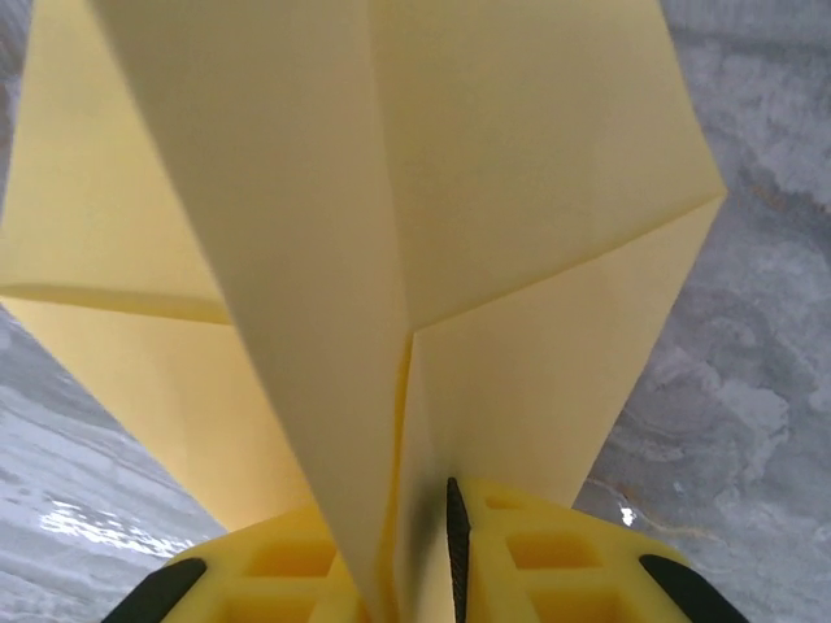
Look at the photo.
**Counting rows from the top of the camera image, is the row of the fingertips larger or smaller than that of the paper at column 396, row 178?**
larger

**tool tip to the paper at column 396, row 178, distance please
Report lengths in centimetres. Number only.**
5.8

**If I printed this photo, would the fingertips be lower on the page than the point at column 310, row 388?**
yes

